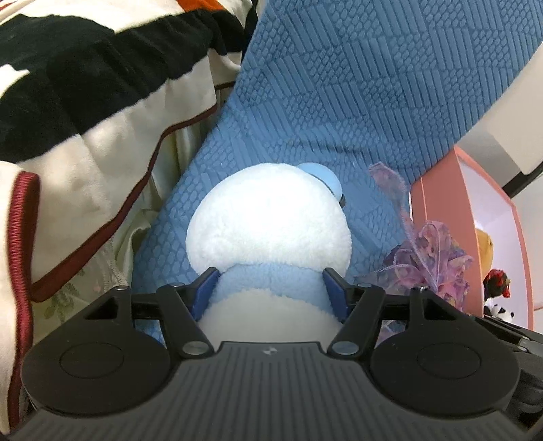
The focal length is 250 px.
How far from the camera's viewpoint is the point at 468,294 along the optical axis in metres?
0.256

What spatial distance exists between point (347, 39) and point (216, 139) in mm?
224

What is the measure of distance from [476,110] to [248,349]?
1.367ft

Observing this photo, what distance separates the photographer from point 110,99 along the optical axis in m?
0.155

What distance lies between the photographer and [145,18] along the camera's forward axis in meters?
0.170

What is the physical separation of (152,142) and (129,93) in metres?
0.059

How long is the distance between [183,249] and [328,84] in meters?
0.299

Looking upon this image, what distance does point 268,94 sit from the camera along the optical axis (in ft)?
1.194

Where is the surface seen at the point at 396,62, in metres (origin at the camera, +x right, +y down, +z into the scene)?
(0.165, -0.215, 0.273)

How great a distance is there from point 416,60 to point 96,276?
1.400ft

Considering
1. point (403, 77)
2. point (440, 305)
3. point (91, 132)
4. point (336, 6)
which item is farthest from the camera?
point (403, 77)

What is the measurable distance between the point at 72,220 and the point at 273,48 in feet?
1.056

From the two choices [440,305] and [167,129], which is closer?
[440,305]

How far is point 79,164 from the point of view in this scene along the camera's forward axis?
5.43 inches

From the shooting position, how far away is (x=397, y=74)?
0.949ft

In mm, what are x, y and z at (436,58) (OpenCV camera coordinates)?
(216, -217, 243)

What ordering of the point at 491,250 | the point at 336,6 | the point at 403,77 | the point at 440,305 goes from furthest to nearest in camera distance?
the point at 491,250 → the point at 403,77 → the point at 336,6 → the point at 440,305

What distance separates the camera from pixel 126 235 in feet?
0.792

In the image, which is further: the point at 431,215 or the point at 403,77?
the point at 431,215

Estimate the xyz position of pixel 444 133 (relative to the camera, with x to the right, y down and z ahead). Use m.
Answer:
(0.265, -0.138, 0.326)

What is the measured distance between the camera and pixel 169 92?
21.6cm

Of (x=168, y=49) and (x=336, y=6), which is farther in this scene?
(x=336, y=6)

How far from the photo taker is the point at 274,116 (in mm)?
381
